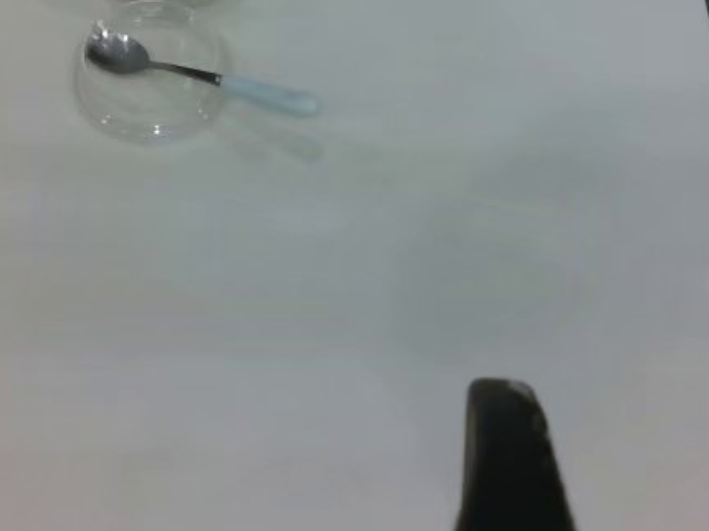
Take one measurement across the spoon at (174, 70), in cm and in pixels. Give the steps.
Real size ≈ 13.2 cm
Edge pixels: (88, 43), (310, 115)
Size in pixels = √((310 − 88)² + (115 − 43)²) = 233 px
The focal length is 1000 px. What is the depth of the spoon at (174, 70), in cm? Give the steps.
Distance = focal length × real size ÷ size in pixels = 1000 × 13.2 ÷ 233 = 56.7 cm
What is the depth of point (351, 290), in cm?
50.3
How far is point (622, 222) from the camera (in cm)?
53.1
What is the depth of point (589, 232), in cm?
52.7
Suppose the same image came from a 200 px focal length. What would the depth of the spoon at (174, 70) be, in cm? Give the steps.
Distance = focal length × real size ÷ size in pixels = 200 × 13.2 ÷ 233 = 11.3 cm
